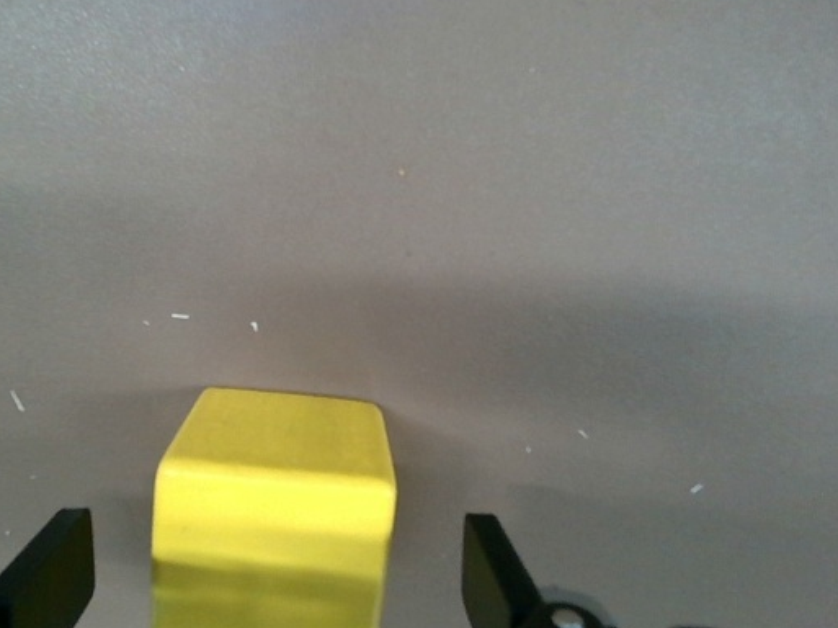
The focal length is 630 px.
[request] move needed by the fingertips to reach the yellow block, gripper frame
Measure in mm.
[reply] Approximately 0 millimeters left, 17 millimeters up and 32 millimeters back.
